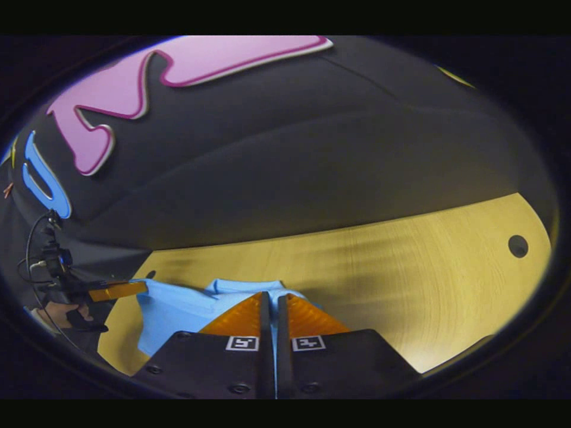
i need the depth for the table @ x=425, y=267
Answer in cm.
20.8
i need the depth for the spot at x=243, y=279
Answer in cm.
33.7
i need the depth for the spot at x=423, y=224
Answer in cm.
27.1
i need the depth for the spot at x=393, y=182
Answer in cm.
24.1
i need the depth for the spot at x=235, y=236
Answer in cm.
39.3
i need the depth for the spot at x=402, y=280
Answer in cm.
21.2
